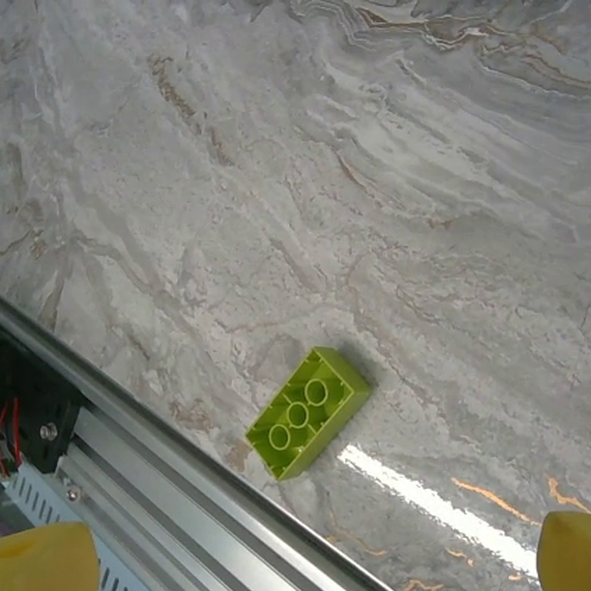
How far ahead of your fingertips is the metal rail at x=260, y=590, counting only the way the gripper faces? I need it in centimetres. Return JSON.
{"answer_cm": 14.6}

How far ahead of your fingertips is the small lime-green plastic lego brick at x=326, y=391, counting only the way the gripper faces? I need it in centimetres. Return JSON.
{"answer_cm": 15.7}

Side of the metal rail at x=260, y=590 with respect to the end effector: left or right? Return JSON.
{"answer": "left"}

